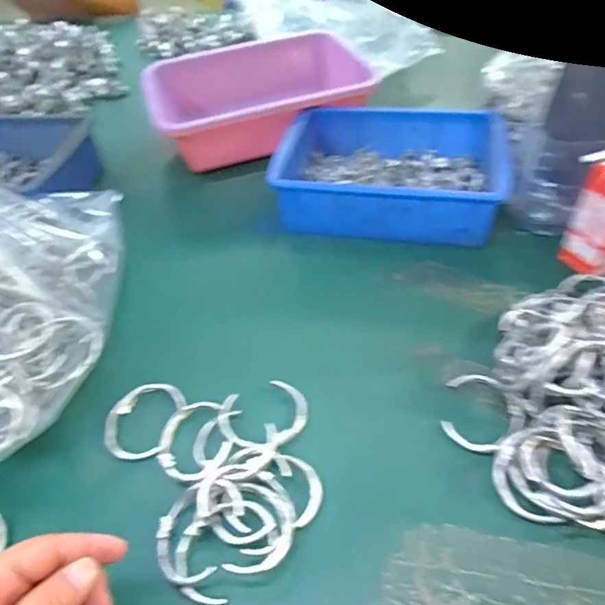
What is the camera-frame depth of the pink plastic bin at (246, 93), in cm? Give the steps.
Opposite edges: (152, 124), (374, 69)
Real size across the view ≈ 32.8 cm
Apparent size = √((374 − 152)² + (124 − 69)²) = 229 px
Focal length ≈ 480 px
Distance = focal length × real size / apparent size = 480 × 32.8 / 229 = 68.8 cm
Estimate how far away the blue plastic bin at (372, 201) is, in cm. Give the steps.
Opposite edges: (265, 173), (512, 179)
Real size across the view ≈ 29.0 cm
Apparent size = √((512 − 265)² + (179 − 173)²) = 247 px
Distance = focal length × real size / apparent size = 480 × 29.0 / 247 = 56.4 cm
